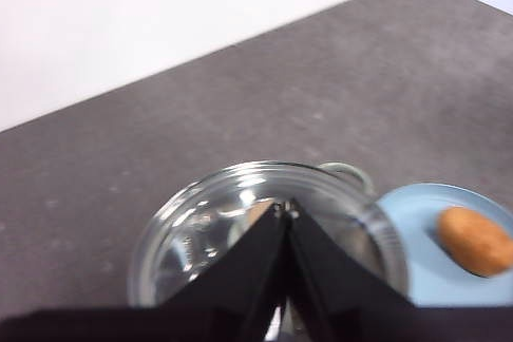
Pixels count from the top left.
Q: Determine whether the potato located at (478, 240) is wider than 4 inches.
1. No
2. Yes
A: 1
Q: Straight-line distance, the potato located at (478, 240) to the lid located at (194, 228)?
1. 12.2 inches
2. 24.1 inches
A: 1
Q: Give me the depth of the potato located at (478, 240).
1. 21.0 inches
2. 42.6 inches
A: 1
